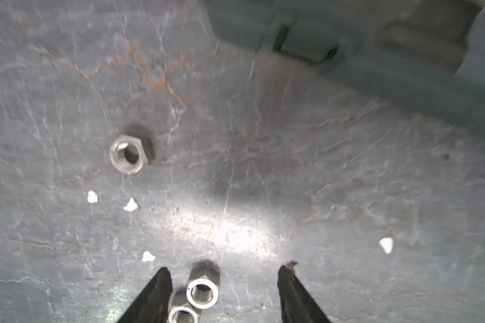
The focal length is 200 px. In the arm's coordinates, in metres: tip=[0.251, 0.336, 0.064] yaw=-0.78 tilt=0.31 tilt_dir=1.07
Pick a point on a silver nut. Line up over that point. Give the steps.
Silver nut: pixel (183, 313)
Spot straight below the gripper: (226, 226)
Gap right in the picture: about -0.034 m
Gap up in the picture: about -0.068 m
Picture right, in the arm's axes = (cos(yaw), sin(yaw)) = (cos(-0.78), sin(-0.78)) = (0.711, -0.703)
Picture up, in the arm's axes = (-sin(yaw), cos(yaw)) = (0.703, 0.711)
Move = gap right * picture right + gap up * picture up = -0.034 * (0.711, -0.703) + (-0.068) * (0.703, 0.711) = (-0.072, -0.024) m
Goal = tip + move = (0.251, 0.336) + (-0.072, -0.024) = (0.179, 0.312) m
Length of the move = sqrt((-0.072)^2 + (-0.024)^2) = 0.076 m
Lined up already (within 0.02 m)? 0.076 >= 0.02, so no
